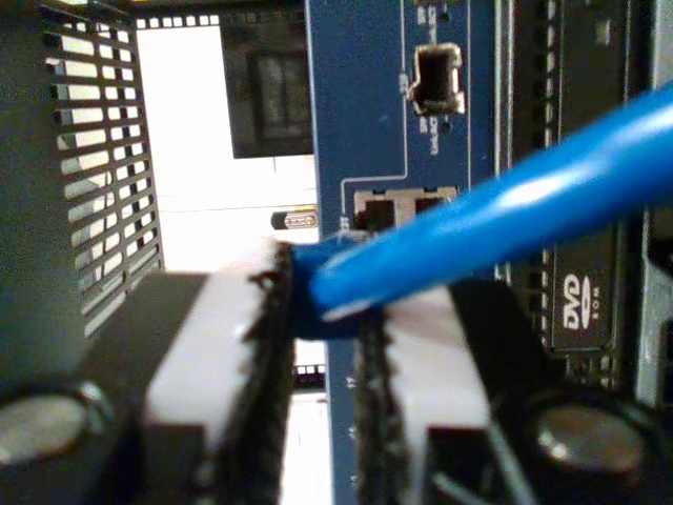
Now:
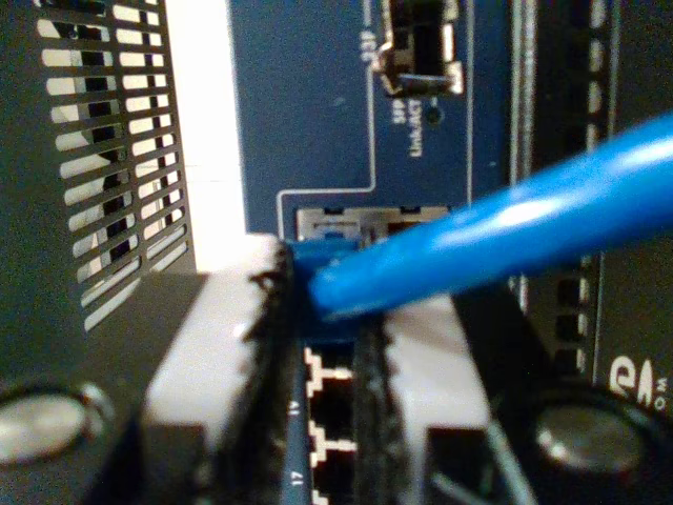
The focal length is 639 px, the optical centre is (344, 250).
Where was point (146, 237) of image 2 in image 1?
[128, 254]
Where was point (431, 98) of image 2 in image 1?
[444, 116]
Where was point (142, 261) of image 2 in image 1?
[126, 276]
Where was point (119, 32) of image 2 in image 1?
[103, 67]
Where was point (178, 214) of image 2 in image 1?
[149, 236]
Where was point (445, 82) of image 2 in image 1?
[453, 105]
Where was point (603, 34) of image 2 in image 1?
[553, 75]
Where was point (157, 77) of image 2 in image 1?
[129, 109]
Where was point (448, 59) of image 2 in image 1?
[455, 91]
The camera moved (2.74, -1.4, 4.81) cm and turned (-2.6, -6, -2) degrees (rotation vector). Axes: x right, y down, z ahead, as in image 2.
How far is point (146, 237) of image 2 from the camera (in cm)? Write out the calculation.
Same point in image 1: (128, 254)
Lens distortion: small
Corrected for the turn = (128, 254) rotated by (2.6, 6, 2) degrees = (201, 219)
Shift in x = 201 - 146 = 55 px
Pixels from centre = 201 - 344 = -143 px
Depth = (focal length * move right - pixels from centre * move ahead) / shift = (639 * 2.74 - (-143) * 4.81) / 55 = (1750.86 - (-687.83)) / 55 = 2438.69 / 55 = 44.3 cm
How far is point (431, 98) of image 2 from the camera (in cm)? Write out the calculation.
Same point in image 1: (444, 116)
Lens distortion: small
Corrected for the turn = (444, 116) rotated by (2.6, 6, 2) degrees = (521, 87)
Shift in x = 521 - 431 = 90 px
Pixels from centre = 521 - 344 = 177 px
Depth = (focal length * move right - pixels from centre * move ahead) / shift = (639 * 2.74 - 177 * 4.81) / 90 = (1750.86 - 851.37) / 90 = 899.49 / 90 = 10.0 cm
